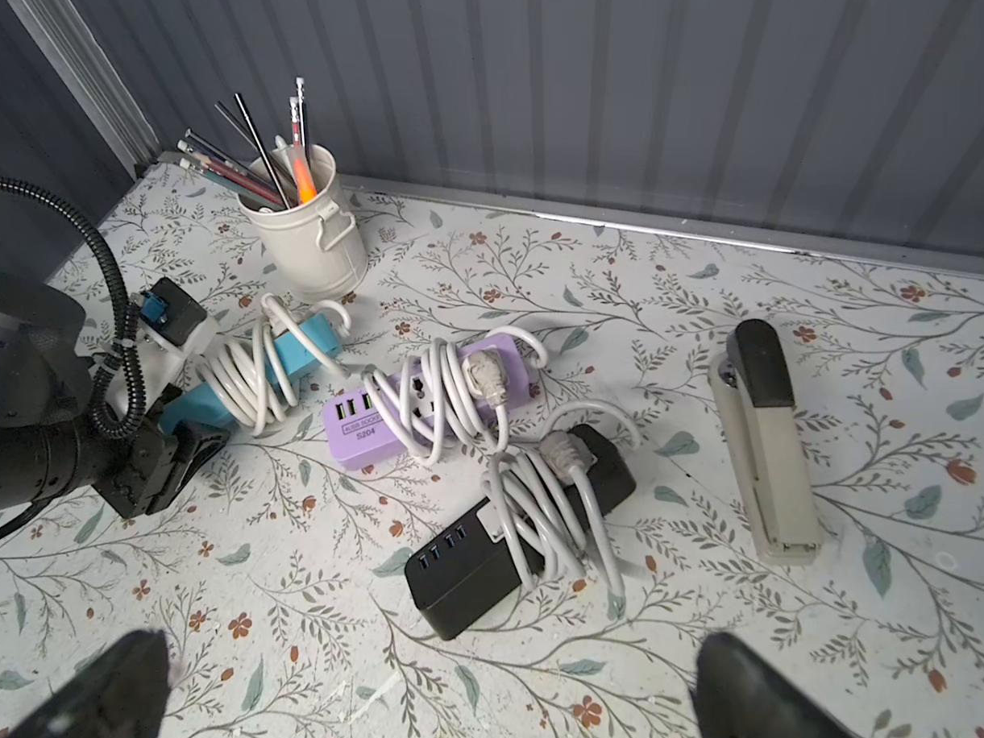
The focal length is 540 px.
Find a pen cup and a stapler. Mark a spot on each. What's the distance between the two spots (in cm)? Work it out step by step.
Pen cup: at (310, 237), depth ≈ 48.8 cm
Stapler: at (751, 381), depth ≈ 36.6 cm
Gap in the image plane ≈ 34.5 cm
Depth gap = 48.8 - 36.6 = 12.2 cm
Total distance = sqrt(gap in the image plane^2 + depth gap^2) = sqrt(34.5^2 + 12.2^2) = 36.6 cm
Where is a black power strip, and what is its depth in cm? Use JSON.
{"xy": [461, 576], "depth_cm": 33.6}
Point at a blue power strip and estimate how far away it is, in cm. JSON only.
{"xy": [197, 408], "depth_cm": 43.6}
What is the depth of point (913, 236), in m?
0.47
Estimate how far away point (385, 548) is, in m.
0.41
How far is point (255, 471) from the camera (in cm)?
46.6
